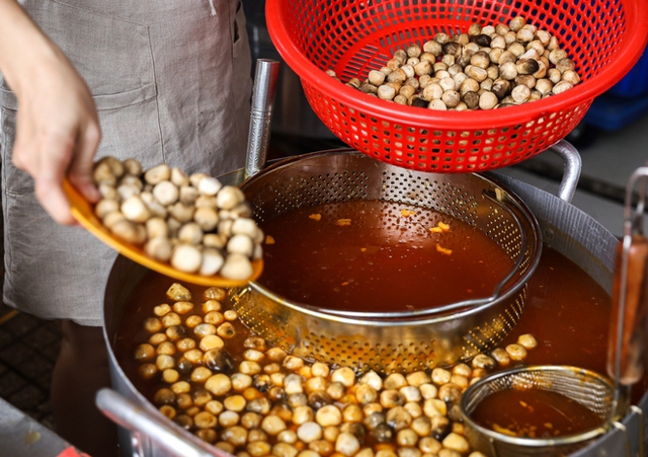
distance from camera to the perforated metal strainer at (390, 326)? (Unit: metres) -> 0.970 m
Length of the perforated metal strainer at (390, 326)? (Unit: metres) -> 0.290 m
